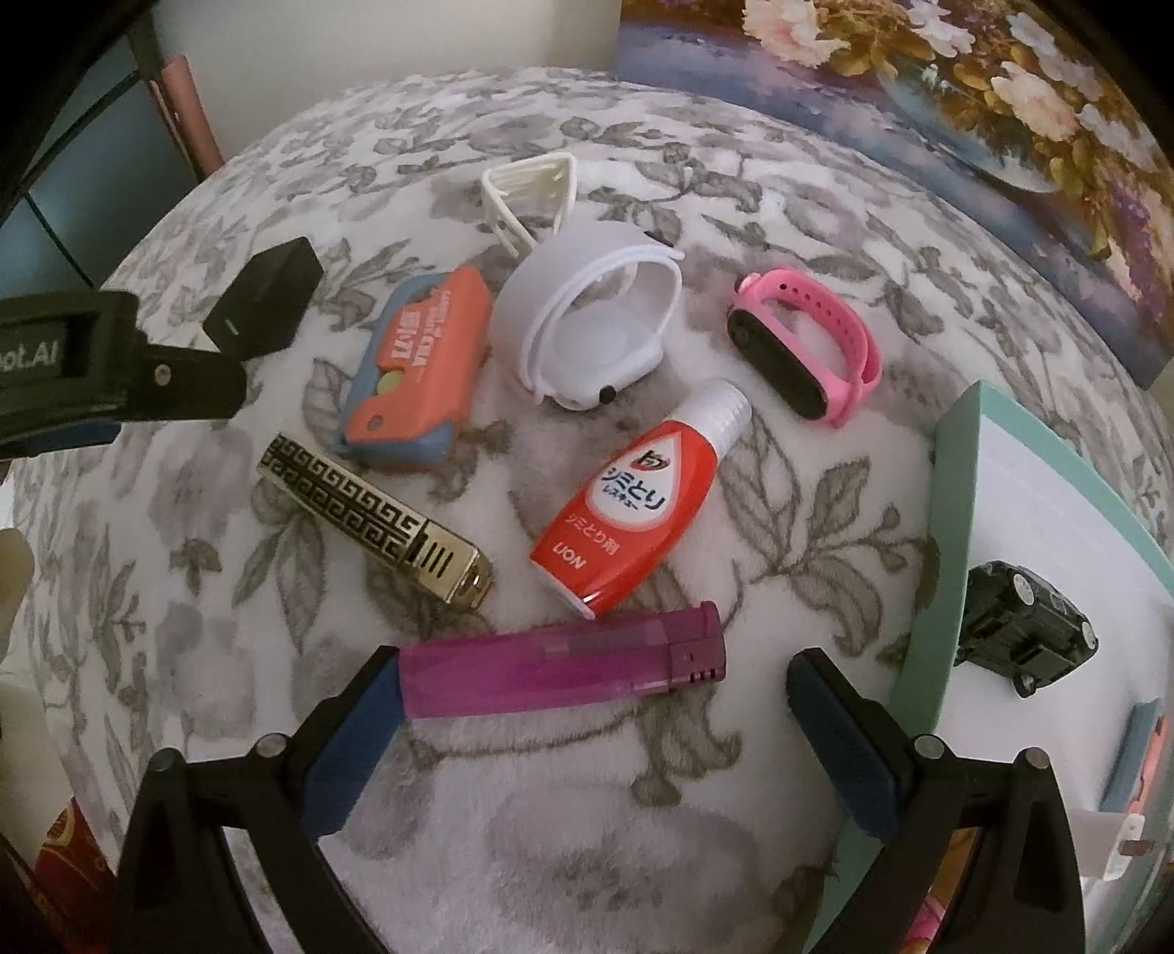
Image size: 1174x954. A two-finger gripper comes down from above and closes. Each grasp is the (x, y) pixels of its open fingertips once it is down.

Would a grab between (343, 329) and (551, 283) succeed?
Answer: No

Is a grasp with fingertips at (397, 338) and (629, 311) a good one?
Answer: No

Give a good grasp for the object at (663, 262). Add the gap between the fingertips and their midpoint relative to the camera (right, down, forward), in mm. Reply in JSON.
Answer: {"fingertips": [[465, 340], [704, 309]], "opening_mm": 75, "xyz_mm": [-2, -60, 128]}

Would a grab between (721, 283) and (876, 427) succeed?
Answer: Yes

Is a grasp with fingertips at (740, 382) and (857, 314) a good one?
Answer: Yes

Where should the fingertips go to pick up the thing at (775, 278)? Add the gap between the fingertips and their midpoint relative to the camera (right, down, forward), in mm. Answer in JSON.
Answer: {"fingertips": [[728, 274], [884, 428]], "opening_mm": 82, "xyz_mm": [74, -62, 139]}

